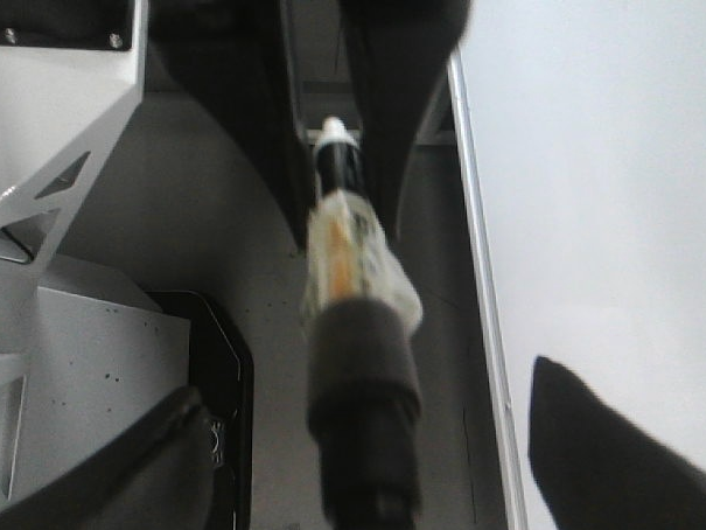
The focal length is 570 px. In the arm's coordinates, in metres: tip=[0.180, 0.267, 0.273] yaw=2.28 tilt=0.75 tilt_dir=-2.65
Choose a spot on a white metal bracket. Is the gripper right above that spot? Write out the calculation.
White metal bracket: pixel (62, 175)
Where the gripper would land: (377, 424)
Gap right in the picture ≈ -0.181 m
Gap up in the picture ≈ 0.217 m
Picture right, in the arm's axes = (cos(yaw), sin(yaw)) = (cos(2.28), sin(2.28)) = (-0.651, 0.759)
Picture up, in the arm's axes = (-sin(yaw), cos(yaw)) = (-0.759, -0.651)
Move = gap right × picture right + gap up × picture up = -0.181 × (-0.651, 0.759) + 0.217 × (-0.759, -0.651) = (-0.047, -0.279) m
Goal = tip + move = (0.180, 0.267) + (-0.047, -0.279) = (0.133, -0.012) m
Length of the move = √((-0.047)² + (-0.279)²) = 0.283 m
Lined up (within 0.02 m)? 0.283 ≥ 0.02, so no
